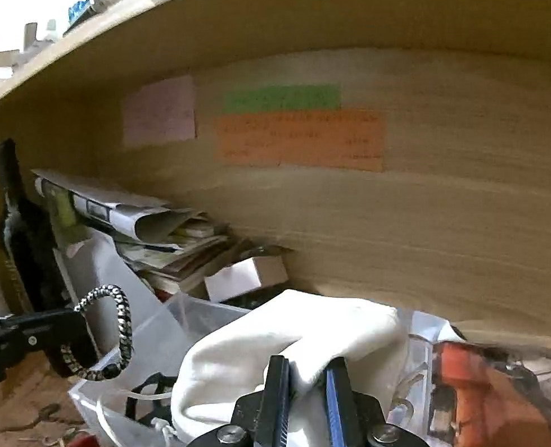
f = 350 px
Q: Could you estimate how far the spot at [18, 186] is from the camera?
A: 0.312m
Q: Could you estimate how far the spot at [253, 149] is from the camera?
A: 0.402m
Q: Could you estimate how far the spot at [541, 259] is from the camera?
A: 0.278m
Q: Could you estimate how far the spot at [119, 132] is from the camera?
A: 0.493m
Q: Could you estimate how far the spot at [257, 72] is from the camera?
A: 0.368m
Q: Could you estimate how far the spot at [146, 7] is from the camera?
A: 0.156m
